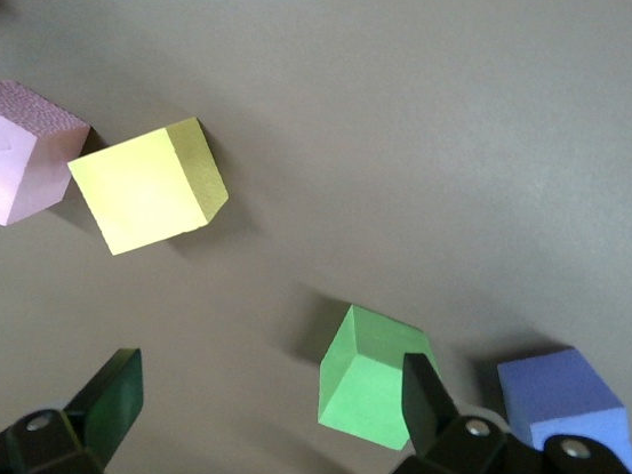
<question>Is a left pan the correct fix for the pink block near <4, 143> being off-centre?</question>
<answer>Yes.</answer>
<question>Rotate this image 180 degrees: would the purple block near <554, 394> then appear higher than the pink block near <4, 143>?</question>
<answer>Yes.</answer>
<question>A crop window starts centred on the image; to bring it closer to the pink block near <4, 143>, should it slide right or left?</question>
<answer>Left.</answer>
<question>Suppose this photo were printed on window glass so it reads correctly from indoors. Seen from outdoors, is the yellow block near <153, 186> to the left or right of the purple block near <554, 394>?</question>
<answer>Right.</answer>
<question>Mirror the photo across its vertical centre line. From the yellow block near <153, 186>, which way is the purple block near <554, 394> now, left or right?</question>
<answer>Left.</answer>
<question>Scanning the image from right to left, would you reach the green block near <361, 366> before or after the gripper?</question>
<answer>Before.</answer>
